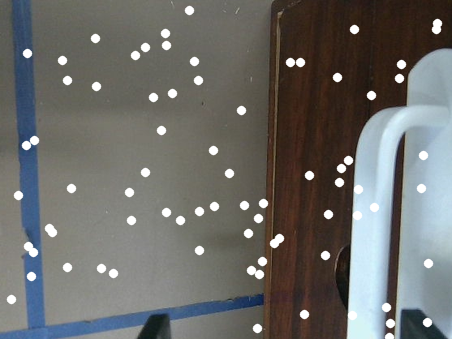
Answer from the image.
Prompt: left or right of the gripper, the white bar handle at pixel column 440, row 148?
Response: Right

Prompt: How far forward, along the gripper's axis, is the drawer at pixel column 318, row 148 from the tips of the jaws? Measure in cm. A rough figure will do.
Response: 7 centimeters

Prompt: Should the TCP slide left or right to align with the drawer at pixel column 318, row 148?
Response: Right

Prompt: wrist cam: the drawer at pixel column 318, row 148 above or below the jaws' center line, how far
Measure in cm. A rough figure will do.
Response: Up 7 centimeters

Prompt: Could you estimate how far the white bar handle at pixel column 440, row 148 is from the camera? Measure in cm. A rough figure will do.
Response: 14 centimeters

